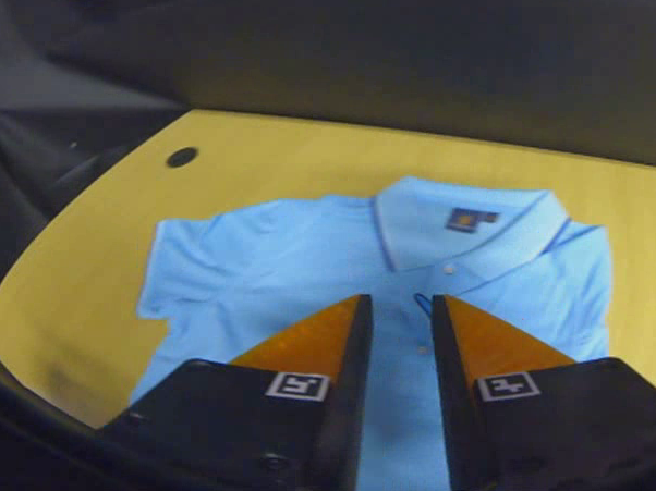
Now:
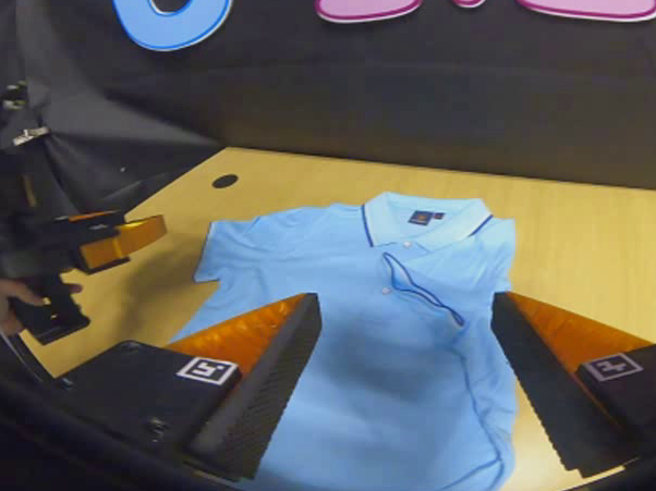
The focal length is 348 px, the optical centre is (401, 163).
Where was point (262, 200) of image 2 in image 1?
[226, 188]
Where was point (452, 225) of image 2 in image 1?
[515, 235]
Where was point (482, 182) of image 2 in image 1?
[541, 163]
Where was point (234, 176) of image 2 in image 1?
[194, 150]
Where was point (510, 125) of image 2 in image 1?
[612, 85]
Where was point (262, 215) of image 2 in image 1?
[224, 211]
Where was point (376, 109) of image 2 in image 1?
[398, 48]
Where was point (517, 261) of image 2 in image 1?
[615, 296]
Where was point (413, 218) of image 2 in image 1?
[452, 221]
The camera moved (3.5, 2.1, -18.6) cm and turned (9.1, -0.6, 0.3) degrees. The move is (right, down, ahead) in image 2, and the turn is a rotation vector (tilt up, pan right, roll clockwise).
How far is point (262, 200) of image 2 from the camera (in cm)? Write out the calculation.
Match in image 1: (226, 188)
Lens distortion: too large to triangulate
Depth ~ 55.5 cm
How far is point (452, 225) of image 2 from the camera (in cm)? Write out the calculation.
Match in image 1: (515, 235)
Lens distortion: too large to triangulate
Depth ~ 45.6 cm
